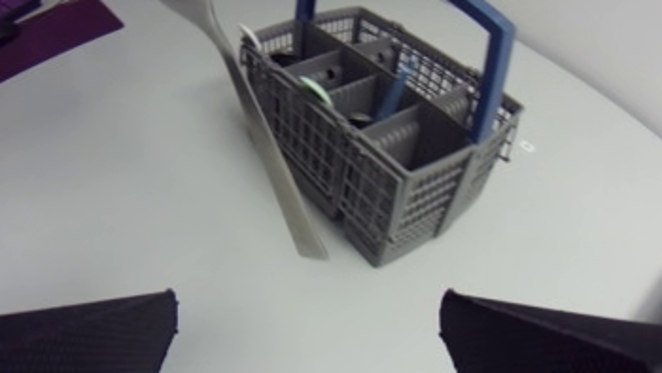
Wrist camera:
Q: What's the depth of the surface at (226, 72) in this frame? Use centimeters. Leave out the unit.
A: 54.0
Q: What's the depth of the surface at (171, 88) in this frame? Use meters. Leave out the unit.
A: 0.513
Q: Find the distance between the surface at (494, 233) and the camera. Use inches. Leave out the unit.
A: 15.4
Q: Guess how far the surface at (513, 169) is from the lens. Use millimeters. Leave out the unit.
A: 456
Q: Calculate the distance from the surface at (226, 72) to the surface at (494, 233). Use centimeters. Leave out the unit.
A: 38.3
